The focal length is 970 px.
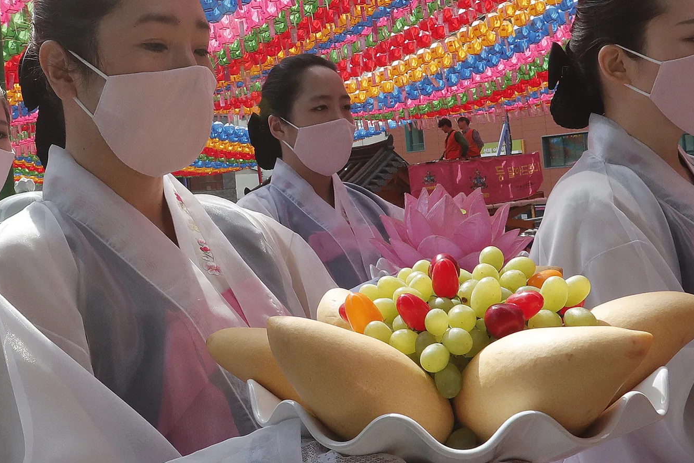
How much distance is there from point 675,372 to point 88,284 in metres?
0.88

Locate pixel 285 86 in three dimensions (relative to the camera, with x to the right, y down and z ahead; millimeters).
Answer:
(-232, -557, 3694)

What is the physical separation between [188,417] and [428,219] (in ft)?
1.96

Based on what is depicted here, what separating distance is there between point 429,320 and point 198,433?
39cm

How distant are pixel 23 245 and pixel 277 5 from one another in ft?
19.6

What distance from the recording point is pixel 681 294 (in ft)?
3.96

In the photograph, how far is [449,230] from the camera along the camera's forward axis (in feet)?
5.57

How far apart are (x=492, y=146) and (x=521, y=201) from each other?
50.2 ft

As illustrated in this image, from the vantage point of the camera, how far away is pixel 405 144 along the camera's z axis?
94.9 ft

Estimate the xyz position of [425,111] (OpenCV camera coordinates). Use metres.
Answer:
(1.00, -1.53, 12.19)

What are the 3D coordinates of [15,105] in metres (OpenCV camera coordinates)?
(-3.54, -1.37, 10.56)

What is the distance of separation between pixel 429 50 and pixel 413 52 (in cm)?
51

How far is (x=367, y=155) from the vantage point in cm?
623

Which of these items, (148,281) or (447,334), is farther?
(148,281)

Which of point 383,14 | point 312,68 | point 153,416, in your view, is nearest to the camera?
point 153,416

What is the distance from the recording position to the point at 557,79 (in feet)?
7.27

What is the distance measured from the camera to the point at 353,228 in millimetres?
3605

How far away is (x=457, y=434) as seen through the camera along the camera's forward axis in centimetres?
110

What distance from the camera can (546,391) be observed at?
39.7 inches

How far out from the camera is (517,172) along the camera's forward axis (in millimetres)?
11345

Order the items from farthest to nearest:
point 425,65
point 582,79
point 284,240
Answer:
point 425,65, point 582,79, point 284,240

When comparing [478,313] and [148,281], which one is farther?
[148,281]

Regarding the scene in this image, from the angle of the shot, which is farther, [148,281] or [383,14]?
[383,14]
